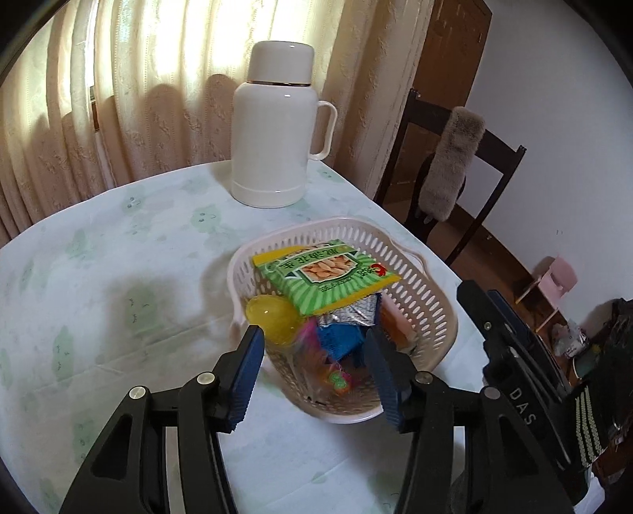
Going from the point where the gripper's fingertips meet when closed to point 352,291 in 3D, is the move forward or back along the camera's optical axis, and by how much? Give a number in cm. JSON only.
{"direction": "forward", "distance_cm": 3.8}

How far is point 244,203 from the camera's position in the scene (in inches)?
13.73

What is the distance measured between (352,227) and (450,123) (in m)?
0.581

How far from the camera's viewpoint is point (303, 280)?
0.172 meters

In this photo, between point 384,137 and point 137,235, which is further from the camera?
point 384,137

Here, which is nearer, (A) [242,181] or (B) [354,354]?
(B) [354,354]

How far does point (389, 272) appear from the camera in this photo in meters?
0.189

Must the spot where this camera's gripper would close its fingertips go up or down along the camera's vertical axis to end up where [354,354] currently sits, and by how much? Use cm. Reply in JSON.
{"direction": "down", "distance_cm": 2.8}

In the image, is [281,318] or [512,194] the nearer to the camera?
[281,318]

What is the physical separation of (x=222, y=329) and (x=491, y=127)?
7.437 feet

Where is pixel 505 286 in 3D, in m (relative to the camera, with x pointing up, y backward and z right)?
(-0.146, -1.520, 1.531)

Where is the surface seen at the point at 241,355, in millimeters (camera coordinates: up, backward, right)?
(-34, -89, -29)

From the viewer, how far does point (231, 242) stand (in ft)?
0.956

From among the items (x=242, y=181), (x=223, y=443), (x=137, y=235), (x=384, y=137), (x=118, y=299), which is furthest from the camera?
(x=384, y=137)

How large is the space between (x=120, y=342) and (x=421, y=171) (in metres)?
0.829

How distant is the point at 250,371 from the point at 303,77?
0.319m

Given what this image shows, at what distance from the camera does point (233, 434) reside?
0.152 meters

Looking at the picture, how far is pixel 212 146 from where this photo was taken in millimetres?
762

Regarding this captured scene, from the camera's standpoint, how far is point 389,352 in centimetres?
9.3

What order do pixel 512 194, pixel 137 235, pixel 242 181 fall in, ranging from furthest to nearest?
pixel 512 194, pixel 242 181, pixel 137 235

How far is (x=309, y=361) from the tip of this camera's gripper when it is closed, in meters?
0.045

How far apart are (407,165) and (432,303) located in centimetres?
182.7

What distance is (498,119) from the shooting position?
49.70 inches

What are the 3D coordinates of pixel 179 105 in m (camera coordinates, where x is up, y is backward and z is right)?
(0.525, -0.561, -0.439)

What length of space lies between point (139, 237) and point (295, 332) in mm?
260

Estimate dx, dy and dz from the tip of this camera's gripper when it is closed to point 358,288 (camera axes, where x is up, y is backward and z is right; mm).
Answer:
(20, -41, 31)

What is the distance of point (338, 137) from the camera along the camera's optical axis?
1048 millimetres
